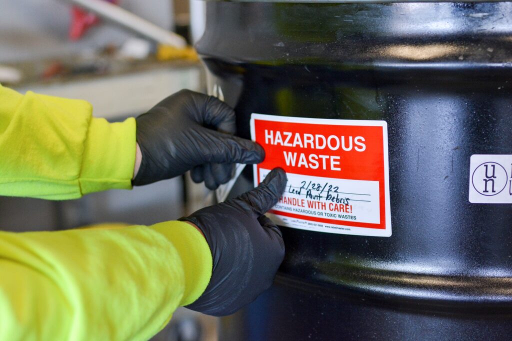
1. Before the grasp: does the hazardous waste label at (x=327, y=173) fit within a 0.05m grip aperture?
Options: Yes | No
No
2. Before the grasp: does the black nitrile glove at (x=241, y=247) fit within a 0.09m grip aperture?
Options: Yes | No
No
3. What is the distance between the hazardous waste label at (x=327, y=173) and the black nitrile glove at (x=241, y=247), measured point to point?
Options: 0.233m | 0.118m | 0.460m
0.118m
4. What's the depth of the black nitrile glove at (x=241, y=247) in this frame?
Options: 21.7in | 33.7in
33.7in
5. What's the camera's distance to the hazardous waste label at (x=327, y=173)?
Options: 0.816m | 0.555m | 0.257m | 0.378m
0.816m
